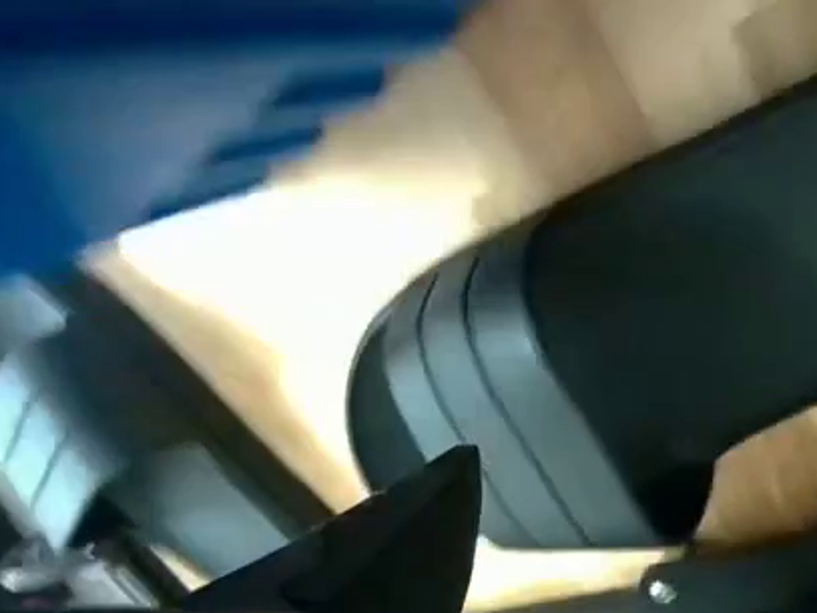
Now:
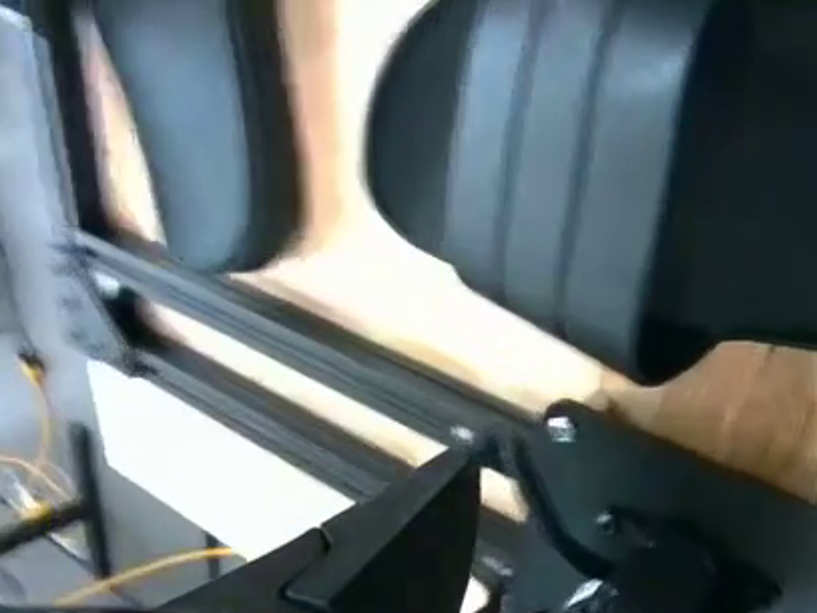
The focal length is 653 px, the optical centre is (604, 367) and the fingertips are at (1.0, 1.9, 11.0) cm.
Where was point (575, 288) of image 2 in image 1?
[579, 512]
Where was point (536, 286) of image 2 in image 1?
[554, 525]
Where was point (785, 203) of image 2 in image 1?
[677, 341]
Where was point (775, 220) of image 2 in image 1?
[680, 356]
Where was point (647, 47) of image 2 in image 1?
[497, 328]
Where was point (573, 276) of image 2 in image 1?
[568, 504]
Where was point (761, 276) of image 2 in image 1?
[704, 400]
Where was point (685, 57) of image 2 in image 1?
[524, 317]
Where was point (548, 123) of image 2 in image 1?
[477, 415]
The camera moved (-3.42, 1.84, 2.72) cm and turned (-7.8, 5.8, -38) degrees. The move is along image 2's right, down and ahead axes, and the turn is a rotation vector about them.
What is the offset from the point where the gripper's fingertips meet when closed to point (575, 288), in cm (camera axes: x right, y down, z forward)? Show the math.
Same point in image 1: (579, 512)
Lens distortion: small
Without the rotation = (579, 512) rotated by (7.8, -5.8, 38) degrees = (462, 362)
Disparity in x = 462 - 575 = -113 px
Pixels from centre = 462 - 604 = -142 px
Depth = (focal length · move right - pixels from centre · move ahead) / disparity = (653 · (-3.42) - (-142) · 2.72) / (-113) = (-2233.26 - (-386.24)) / (-113) = -1847.02 / (-113) = 16.3 cm
Right of the camera = (x - centre x) · depth / focal length = (575 - 604) · 16.3 / 653 = -0.7 cm
Down from the camera = (y - centre y) · depth / focal length = (288 - 367) · 16.3 / 653 = -2.0 cm
Offset = (right, down, depth) - fingertips = (-0.7, -2.0, 16.3) - (1.0, 1.9, 11.0) = (-1.7, -3.9, 5.3) cm
Is that point where the fingertips would close? no
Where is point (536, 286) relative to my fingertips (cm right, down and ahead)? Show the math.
Same point in image 1: (554, 525)
Lens distortion: small
Without the rotation = (554, 525) rotated by (7.8, -5.8, 38) degrees = (434, 357)
Disparity in x = 434 - 536 = -102 px
Pixels from centre = 434 - 604 = -170 px
Depth = (focal length · move right - pixels from centre · move ahead) / disparity = (653 · (-3.42) - (-170) · 2.72) / (-102) = (-2233.26 - (-462.4)) / (-102) = -1770.86 / (-102) = 17.4 cm
Right of the camera = (x - centre x) · depth / focal length = (536 - 604) · 17.4 / 653 = -1.8 cm
Down from the camera = (y - centre y) · depth / focal length = (286 - 367) · 17.4 / 653 = -2.2 cm
Offset = (right, down, depth) - fingertips = (-1.8, -2.2, 17.4) - (1.0, 1.9, 11.0) = (-2.8, -4.1, 6.4) cm
Is that point where the fingertips would close? no
